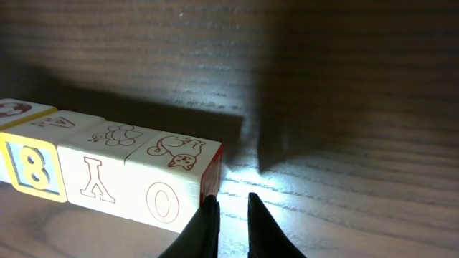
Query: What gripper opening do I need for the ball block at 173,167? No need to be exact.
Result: 4 cm
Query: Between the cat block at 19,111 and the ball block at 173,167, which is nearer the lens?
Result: the ball block
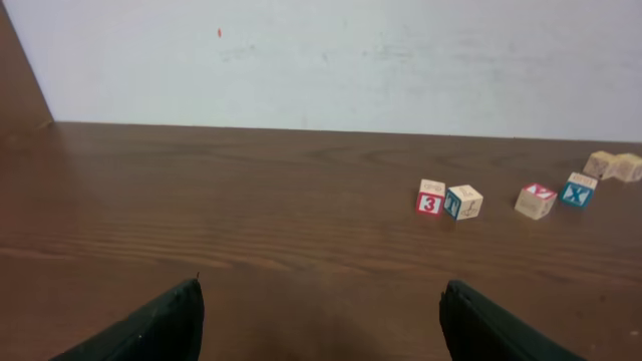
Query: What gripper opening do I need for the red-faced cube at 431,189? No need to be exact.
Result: 3 cm
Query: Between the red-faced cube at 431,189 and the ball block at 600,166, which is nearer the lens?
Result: the red-faced cube
